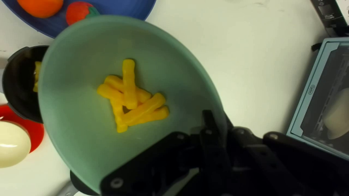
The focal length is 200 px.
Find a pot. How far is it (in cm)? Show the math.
Position in the image: (18, 82)
Edges: (21, 116), (26, 47)
Size in the image = √((26 − 21)² + (116 − 47)²) = 69 px
Real size ≈ 9.4 cm
Distance from the camera = focal length × real size / size in the image = 200 × 9.4 / 69 = 27.2 cm
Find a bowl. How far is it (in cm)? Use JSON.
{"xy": [79, 109], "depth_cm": 20.5}
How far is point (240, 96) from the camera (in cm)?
51.0
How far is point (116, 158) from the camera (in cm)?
21.4
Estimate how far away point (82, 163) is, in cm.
19.8
